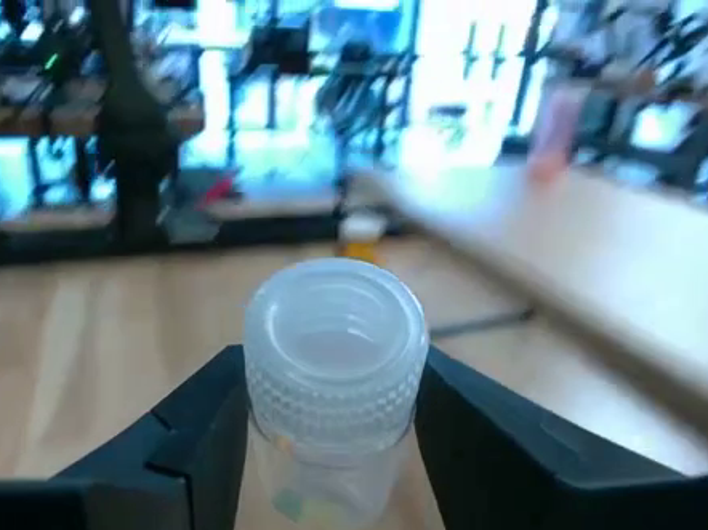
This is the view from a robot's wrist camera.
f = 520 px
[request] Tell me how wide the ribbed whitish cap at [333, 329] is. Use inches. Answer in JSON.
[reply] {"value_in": 1.2}
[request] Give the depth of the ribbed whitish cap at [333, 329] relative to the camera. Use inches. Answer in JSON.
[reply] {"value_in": 3.5}
